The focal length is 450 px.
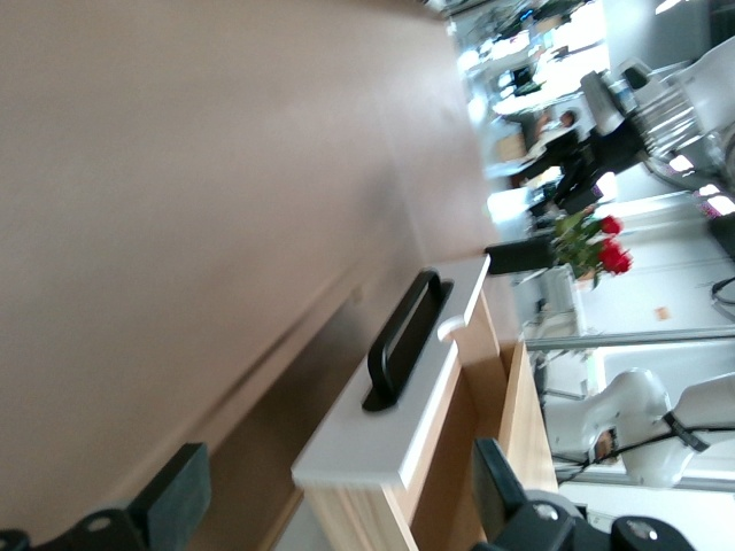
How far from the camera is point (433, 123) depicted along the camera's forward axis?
1.082m

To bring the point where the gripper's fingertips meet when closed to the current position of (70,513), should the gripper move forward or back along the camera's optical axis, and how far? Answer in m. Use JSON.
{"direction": "forward", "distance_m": 0.104}

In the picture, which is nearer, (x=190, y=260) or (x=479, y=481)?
(x=479, y=481)

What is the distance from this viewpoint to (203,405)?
0.367 meters

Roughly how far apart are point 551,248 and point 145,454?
1155 mm

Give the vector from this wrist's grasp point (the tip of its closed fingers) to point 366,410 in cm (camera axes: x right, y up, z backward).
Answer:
(0.7, -3.0, -15.1)

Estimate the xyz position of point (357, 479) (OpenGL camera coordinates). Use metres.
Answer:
(-0.008, -0.116, -0.259)

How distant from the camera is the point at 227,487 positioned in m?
0.377

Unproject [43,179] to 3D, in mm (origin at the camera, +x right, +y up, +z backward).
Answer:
(-208, 64, -280)

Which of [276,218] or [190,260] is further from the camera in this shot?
[276,218]

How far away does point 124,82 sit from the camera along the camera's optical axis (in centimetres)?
34.1

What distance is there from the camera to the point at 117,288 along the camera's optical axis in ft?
1.029

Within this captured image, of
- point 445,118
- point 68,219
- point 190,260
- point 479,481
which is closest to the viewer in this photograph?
point 479,481

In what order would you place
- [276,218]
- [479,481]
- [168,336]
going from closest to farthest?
[479,481], [168,336], [276,218]

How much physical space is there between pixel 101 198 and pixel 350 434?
240mm

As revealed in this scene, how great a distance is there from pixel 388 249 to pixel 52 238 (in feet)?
1.705

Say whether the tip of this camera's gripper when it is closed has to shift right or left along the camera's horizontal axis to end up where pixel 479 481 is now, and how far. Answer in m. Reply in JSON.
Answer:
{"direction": "right", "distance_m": 0.044}

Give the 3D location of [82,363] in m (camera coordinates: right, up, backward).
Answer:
(-0.187, -0.054, -0.285)

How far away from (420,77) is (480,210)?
0.525 m

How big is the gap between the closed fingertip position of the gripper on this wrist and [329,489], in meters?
0.133

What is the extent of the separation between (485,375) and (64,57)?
51.1cm

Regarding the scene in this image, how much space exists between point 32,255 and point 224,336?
0.163 metres

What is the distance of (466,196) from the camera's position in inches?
50.60

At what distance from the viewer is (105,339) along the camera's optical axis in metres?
0.301

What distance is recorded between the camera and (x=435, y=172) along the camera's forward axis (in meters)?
1.045

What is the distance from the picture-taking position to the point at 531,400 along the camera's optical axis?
537 mm

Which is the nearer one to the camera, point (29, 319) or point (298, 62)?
point (29, 319)
